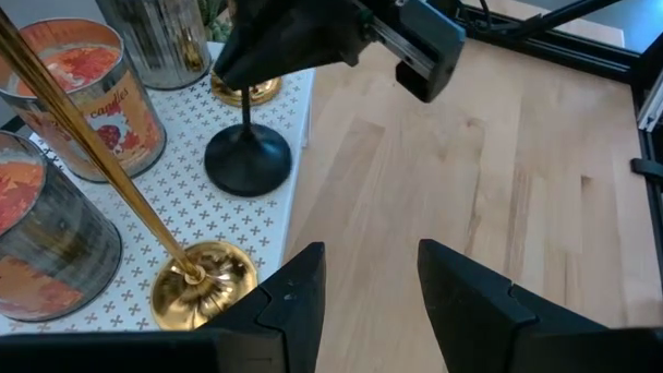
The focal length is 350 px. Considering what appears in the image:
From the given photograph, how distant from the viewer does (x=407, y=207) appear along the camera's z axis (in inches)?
17.43

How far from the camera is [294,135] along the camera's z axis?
12.28 inches

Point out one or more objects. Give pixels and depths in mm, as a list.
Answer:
- black stemmed holder (248, 158): 266 mm

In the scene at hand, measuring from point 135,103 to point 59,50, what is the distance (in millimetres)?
66

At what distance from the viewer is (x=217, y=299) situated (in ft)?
0.700

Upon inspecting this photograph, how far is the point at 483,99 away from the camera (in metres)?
0.565

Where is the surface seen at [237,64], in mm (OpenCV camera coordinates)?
(-53, -69, 200)

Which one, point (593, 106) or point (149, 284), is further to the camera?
point (593, 106)

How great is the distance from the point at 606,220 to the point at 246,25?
0.507 m

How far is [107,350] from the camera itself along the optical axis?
0.036m

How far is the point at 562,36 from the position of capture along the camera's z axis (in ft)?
2.117

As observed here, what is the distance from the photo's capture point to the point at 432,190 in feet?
1.511

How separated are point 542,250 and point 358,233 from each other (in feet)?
0.751

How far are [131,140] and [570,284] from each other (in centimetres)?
47.3

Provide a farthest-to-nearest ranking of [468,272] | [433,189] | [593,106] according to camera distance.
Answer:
[593,106], [433,189], [468,272]

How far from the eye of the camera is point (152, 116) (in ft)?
0.872

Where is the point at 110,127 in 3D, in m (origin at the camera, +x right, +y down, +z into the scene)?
(-0.144, -0.039, 0.231)

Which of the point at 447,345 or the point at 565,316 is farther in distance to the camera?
the point at 447,345
